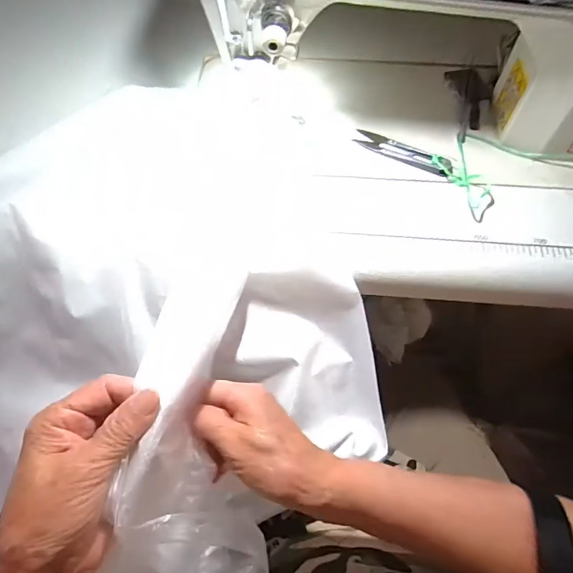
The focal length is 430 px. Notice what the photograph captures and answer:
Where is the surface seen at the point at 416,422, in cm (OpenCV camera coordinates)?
(16.7, 17.4, 55.0)

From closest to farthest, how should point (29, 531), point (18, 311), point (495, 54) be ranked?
point (29, 531) < point (18, 311) < point (495, 54)

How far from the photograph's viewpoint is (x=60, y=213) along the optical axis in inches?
14.14

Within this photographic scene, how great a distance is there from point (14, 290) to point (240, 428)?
0.25 m

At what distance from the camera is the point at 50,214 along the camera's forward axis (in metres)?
0.36

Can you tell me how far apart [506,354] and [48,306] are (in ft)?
2.85

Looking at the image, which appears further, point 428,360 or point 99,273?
point 428,360

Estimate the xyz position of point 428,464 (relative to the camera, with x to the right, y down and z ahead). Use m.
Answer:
(0.155, 0.193, 0.468)

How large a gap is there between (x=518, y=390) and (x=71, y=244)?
2.945ft

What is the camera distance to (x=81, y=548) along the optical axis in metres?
0.23

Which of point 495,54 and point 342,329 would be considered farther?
point 495,54

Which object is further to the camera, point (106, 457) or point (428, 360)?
point (428, 360)

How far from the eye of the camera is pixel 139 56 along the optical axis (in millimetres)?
494

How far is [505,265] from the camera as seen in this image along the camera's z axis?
36.7 centimetres

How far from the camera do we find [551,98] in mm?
373

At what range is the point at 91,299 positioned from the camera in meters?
0.36

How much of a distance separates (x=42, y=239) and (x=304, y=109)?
28.8 centimetres

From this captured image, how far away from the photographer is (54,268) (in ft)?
1.20

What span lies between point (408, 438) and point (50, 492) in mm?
416

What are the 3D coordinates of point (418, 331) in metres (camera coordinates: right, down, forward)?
(0.166, 0.057, 0.544)

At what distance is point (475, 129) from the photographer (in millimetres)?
437

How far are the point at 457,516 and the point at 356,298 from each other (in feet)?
0.58

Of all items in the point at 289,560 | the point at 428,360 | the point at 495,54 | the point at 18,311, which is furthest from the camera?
the point at 428,360
